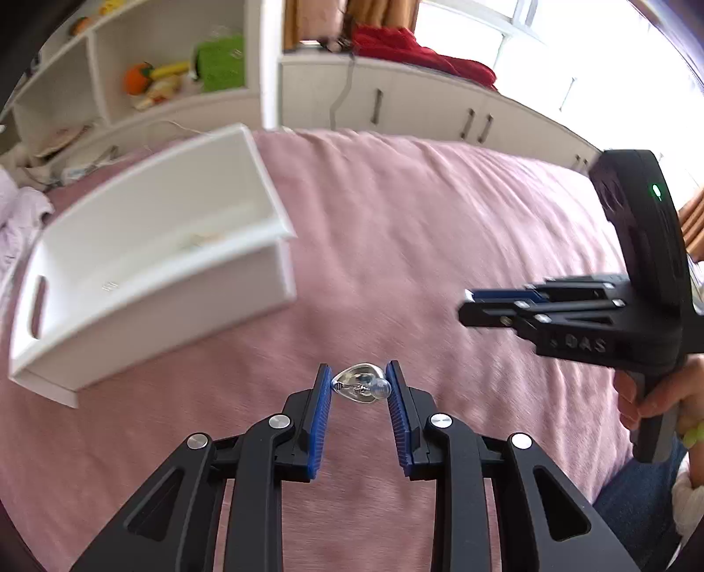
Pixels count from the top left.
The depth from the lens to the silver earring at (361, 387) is 11.3 cm.
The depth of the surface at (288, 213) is 28.4 cm.
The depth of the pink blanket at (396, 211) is 30.1 cm.
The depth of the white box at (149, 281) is 12.0 cm.
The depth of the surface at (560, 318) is 10.1 cm.
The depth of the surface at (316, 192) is 30.3 cm.
